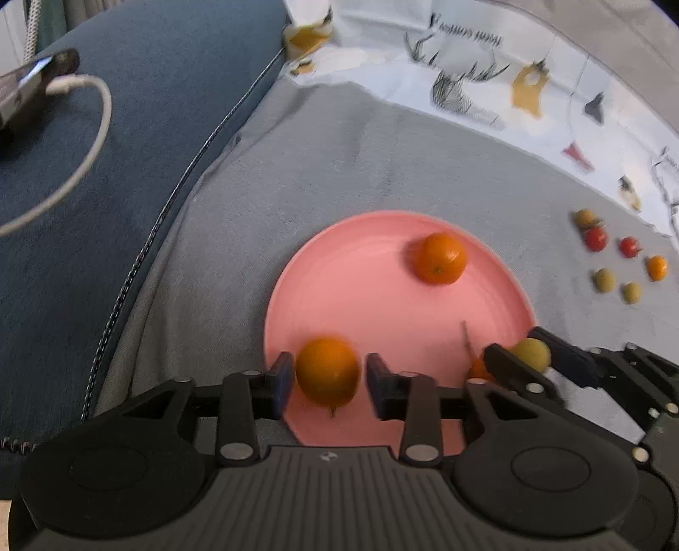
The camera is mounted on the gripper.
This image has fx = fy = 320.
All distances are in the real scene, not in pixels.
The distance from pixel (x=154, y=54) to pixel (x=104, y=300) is 0.164 meters.
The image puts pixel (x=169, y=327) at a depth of 0.175 meters.
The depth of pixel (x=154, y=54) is 0.145 meters.
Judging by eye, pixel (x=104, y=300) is 0.146 meters from the camera.
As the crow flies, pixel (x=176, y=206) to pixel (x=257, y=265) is 0.080 meters.
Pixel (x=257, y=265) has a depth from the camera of 0.215 meters.
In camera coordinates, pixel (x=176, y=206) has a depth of 0.214 meters.
